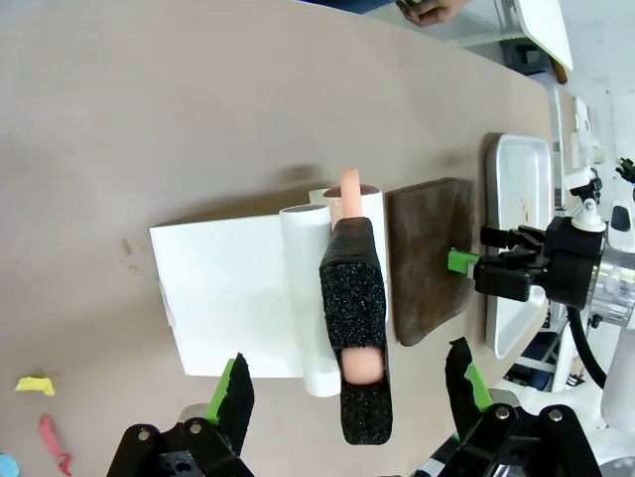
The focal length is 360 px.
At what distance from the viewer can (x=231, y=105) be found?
230 millimetres

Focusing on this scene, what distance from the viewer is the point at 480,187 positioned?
46.5 cm

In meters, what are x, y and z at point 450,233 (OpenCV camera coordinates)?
(0.155, -0.012, 0.400)

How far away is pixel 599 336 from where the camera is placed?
2534 mm

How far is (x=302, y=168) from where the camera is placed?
0.274 metres

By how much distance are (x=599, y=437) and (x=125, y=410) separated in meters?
0.862

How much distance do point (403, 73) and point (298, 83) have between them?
0.140 m

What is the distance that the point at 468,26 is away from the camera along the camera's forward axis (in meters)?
1.868

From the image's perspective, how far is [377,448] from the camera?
38.7cm

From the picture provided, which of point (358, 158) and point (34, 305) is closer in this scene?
point (34, 305)

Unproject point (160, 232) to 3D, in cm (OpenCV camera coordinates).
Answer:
(-9.5, -0.7, 20.4)

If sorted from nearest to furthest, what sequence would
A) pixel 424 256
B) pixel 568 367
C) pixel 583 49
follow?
1. pixel 424 256
2. pixel 568 367
3. pixel 583 49

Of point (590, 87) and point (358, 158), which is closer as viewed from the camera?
point (358, 158)

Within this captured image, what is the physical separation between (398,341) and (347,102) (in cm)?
25.1

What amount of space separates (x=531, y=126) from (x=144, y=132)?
26.94 inches

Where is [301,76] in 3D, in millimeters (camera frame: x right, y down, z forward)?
(-13, -131, 262)

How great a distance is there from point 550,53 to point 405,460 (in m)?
1.031

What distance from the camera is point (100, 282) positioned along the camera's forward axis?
0.189m

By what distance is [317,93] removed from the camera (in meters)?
0.275

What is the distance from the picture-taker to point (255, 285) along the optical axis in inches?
7.90

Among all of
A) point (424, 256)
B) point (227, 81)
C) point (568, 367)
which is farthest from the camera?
point (568, 367)

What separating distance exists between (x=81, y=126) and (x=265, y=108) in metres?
0.129

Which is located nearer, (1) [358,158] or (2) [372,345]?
(2) [372,345]
